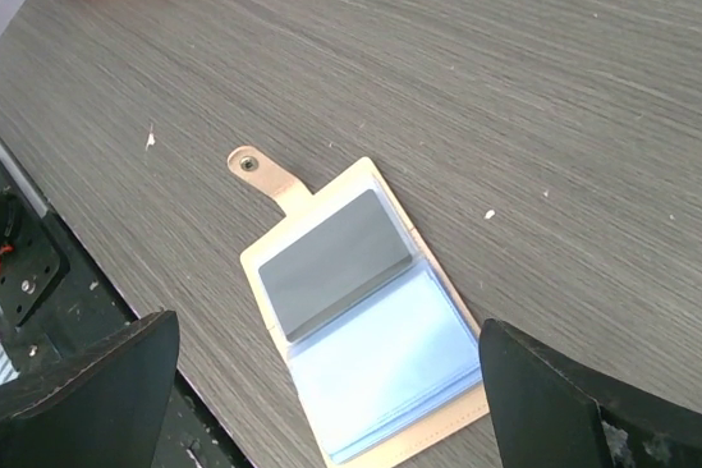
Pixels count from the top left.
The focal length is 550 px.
What's the along-axis gap between the gripper tips and the card holder seen at (x=370, y=325), in centimeters? No need to be exact.
8 cm
Find: distance between gripper tips and the dark grey card seen at (x=344, y=258). In centimeters, please. No need to be exact.
16 cm
Give the lateral move that would center the gripper on the card holder seen at (x=370, y=325). In centimeters, please. No need to be exact.
Right 2 cm
